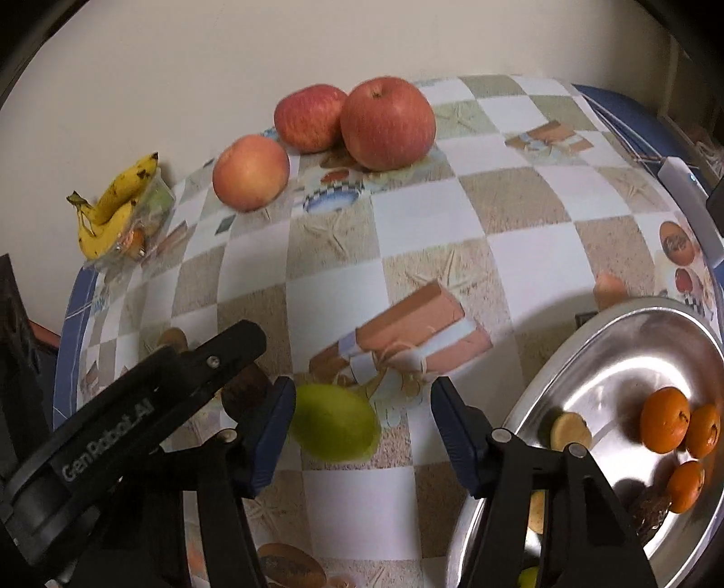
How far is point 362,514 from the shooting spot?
0.419 ft

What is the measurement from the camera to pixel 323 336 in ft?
0.551

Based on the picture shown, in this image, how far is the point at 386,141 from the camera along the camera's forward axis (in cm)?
17.1

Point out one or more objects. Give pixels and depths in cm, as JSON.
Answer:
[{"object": "yellow-green round fruit", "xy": [335, 423], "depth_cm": 11.7}]

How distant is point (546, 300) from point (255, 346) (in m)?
0.158

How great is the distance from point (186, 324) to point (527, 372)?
258 mm

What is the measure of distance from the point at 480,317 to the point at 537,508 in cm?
10.7

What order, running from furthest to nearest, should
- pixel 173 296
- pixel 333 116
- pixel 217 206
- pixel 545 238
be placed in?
pixel 217 206, pixel 173 296, pixel 333 116, pixel 545 238

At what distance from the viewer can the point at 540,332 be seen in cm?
13.2

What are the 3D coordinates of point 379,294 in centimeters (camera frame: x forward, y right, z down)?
(16.4, 1.1, -1.0)

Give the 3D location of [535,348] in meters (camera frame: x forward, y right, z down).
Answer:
(0.131, 0.096, 0.020)

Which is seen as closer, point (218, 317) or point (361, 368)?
point (361, 368)

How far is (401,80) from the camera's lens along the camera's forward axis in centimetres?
15.6

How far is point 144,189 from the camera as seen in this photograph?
25.6 centimetres

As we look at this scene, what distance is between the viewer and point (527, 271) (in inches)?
5.57

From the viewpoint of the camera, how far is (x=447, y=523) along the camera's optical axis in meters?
0.113

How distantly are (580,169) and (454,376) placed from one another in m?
0.200

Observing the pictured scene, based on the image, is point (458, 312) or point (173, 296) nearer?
point (458, 312)
